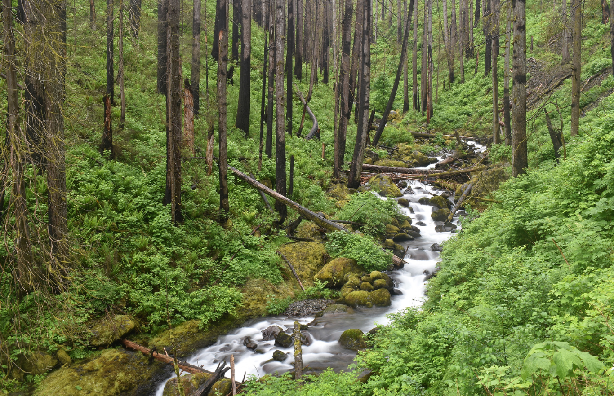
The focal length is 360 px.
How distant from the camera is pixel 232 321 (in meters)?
8.48

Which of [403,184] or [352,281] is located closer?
[352,281]

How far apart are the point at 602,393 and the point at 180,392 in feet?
17.7

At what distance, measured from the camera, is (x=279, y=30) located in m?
12.7

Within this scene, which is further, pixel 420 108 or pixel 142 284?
pixel 420 108

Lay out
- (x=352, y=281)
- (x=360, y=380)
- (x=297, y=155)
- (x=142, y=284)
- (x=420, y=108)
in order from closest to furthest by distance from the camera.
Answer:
1. (x=360, y=380)
2. (x=142, y=284)
3. (x=352, y=281)
4. (x=297, y=155)
5. (x=420, y=108)

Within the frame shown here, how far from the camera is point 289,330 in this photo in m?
8.28

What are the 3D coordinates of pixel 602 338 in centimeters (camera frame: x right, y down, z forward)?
(264, 126, 320)

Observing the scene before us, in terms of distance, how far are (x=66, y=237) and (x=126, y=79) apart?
11944 mm

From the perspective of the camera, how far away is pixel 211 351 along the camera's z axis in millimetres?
7414

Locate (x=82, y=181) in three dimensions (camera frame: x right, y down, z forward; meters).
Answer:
(-5.82, -0.44, 9.28)

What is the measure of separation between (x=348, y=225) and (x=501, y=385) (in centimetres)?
971

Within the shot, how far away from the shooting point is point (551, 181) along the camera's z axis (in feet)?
27.8

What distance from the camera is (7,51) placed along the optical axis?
5.06 m

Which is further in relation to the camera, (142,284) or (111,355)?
(142,284)

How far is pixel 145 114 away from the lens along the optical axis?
551 inches

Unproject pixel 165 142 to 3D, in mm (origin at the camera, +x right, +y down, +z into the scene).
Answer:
(-4972, -1953, 12602)

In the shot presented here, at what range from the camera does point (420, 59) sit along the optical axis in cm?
3988

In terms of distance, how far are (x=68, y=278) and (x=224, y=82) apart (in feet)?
24.2

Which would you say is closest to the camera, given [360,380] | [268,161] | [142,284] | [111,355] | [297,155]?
[360,380]

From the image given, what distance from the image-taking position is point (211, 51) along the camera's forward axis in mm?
21656

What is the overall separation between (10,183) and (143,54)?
10079 mm

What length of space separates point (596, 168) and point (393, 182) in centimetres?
1192
